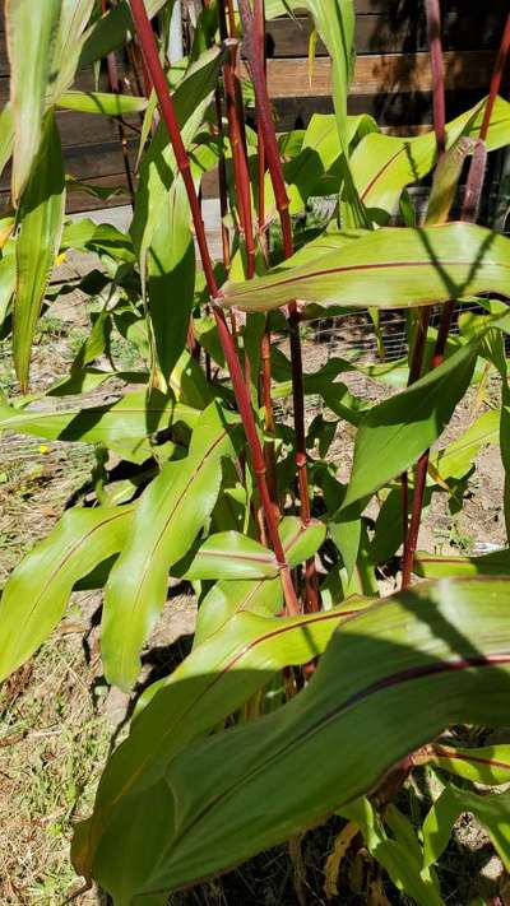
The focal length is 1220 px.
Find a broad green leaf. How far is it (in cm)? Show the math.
Pixel: (161, 543)
Opposite edges: (105, 673), (219, 408)
Size in the image = sqrt((219 - 105)^2 + (673 - 408)^2) = 288 px
Real size: about 42.9 cm
Distance from the camera = focal length * real size / size in the image = 1220 * 42.9 / 288 = 181.7 cm
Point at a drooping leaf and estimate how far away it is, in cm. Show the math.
Pixel: (198, 707)
Opposite edges: (73, 858), (341, 608)
Size in the image = sqrt((341 - 73)^2 + (858 - 608)^2) = 367 px
Real size: about 47.2 cm
Distance from the camera = focal length * real size / size in the image = 1220 * 47.2 / 367 = 156.9 cm
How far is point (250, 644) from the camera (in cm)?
158.3
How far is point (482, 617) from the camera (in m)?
1.253
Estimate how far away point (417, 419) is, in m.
1.493
